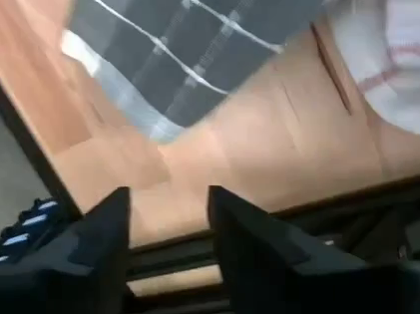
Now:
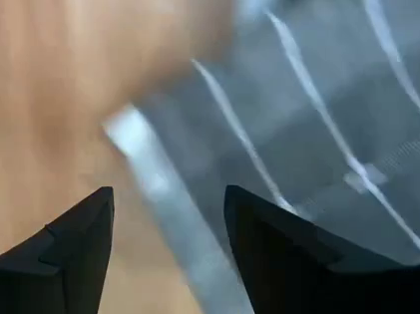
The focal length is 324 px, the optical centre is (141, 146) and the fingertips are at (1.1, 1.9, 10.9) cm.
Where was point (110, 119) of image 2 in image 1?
[60, 42]
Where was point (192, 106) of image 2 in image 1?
[89, 11]
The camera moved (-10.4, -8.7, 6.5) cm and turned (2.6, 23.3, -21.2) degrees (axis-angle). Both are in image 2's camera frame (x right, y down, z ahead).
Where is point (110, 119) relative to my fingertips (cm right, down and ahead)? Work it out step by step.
In image 1: (60, 42)
Lens distortion: small
Corrected for the turn = (60, 42) rotated by (-2.6, -23.3, 21.2) degrees = (-46, -12)
Disparity in x = -46 - 110 = -156 px
Pixels from centre = -46 - 141 = -187 px
Depth = (focal length * move right - pixels from centre * move ahead) / disparity = (324 * (-10.4) - (-187) * 6.5) / (-156) = (-3369.6 - (-1215.5)) / (-156) = -2154.1 / (-156) = 13.8 cm
Right of the camera = (x - centre x) * depth / focal length = (110 - 141) * 13.8 / 324 = -1.3 cm
Down from the camera = (y - centre y) * depth / focal length = (119 - 146) * 13.8 / 324 = -1.2 cm
From the fingertips = (right, down, depth) - fingertips = (-1.3, -1.2, 13.8) - (1.1, 1.9, 10.9) = (-2.4, -3.1, 2.9) cm
Is that point where the fingertips would close? no
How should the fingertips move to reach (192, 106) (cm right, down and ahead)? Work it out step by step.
In image 1: (89, 11)
Lens distortion: small
Corrected for the turn = (89, 11) rotated by (-2.6, -23.3, 21.2) degrees = (2, -24)
Disparity in x = 2 - 192 = -190 px
Pixels from centre = 2 - 141 = -139 px
Depth = (focal length * move right - pixels from centre * move ahead) / disparity = (324 * (-10.4) - (-139) * 6.5) / (-190) = (-3369.6 - (-903.5)) / (-190) = -2466.1 / (-190) = 13.0 cm
Right of the camera = (x - centre x) * depth / focal length = (192 - 141) * 13.0 / 324 = 2.0 cm
Down from the camera = (y - centre y) * depth / focal length = (106 - 146) * 13.0 / 324 = -1.6 cm
From the fingertips = (right, down, depth) - fingertips = (2.0, -1.6, 13.0) - (1.1, 1.9, 10.9) = (0.9, -3.5, 2.1) cm
Is that point where the fingertips would close? no
